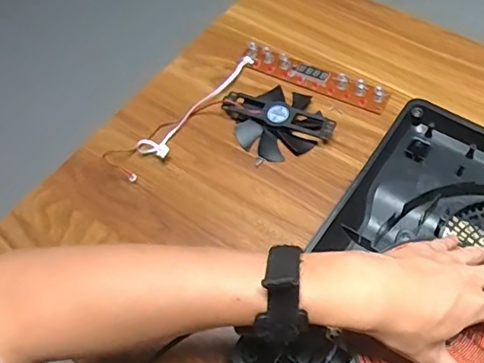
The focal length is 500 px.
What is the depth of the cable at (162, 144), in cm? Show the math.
Endpoints: (138, 153), (254, 59)
Physical span ≈ 18.9 cm
Apparent span = sqrt((254 - 138)^2 + (153 - 59)^2) = 149 px
Depth = focal length * physical span / apparent span = 500 * 18.9 / 149 = 63.4 cm
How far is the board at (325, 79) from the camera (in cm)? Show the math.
Endpoints: (243, 53), (385, 102)
Physical span ≈ 19.6 cm
Apparent span = sqrt((385 - 243)^2 + (102 - 53)^2) = 150 px
Depth = focal length * physical span / apparent span = 500 * 19.6 / 150 = 65.3 cm
